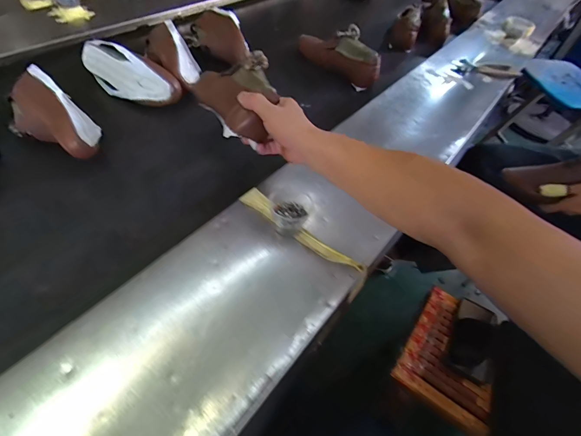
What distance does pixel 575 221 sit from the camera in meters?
0.765

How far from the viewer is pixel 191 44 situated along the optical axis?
0.903m

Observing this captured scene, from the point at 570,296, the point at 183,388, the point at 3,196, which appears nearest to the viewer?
the point at 570,296

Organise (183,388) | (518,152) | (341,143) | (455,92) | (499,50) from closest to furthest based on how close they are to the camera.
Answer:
1. (183,388)
2. (341,143)
3. (455,92)
4. (518,152)
5. (499,50)

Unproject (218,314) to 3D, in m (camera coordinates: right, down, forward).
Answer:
(-0.088, 0.118, 0.406)

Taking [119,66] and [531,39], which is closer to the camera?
[119,66]

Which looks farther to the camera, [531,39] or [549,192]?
[531,39]

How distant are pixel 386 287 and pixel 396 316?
0.364ft

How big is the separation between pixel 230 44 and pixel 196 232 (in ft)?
1.894

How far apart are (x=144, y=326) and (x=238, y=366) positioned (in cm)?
12.2

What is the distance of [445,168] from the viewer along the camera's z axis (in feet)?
1.195

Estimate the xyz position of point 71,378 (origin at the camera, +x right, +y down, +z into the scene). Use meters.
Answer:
(-0.233, 0.170, 0.352)

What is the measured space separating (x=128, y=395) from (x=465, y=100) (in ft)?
2.978

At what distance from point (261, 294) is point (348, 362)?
0.896m

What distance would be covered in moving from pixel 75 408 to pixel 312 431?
368 millimetres

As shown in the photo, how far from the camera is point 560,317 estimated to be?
0.259m

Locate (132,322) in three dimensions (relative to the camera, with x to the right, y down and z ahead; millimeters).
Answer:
(-188, 123, 394)

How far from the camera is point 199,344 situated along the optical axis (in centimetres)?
38.7

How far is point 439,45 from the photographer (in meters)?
1.244

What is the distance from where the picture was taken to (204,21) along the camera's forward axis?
91.7 centimetres

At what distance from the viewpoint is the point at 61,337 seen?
15.15 inches

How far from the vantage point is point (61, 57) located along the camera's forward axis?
816mm

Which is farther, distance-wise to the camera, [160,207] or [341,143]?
[160,207]
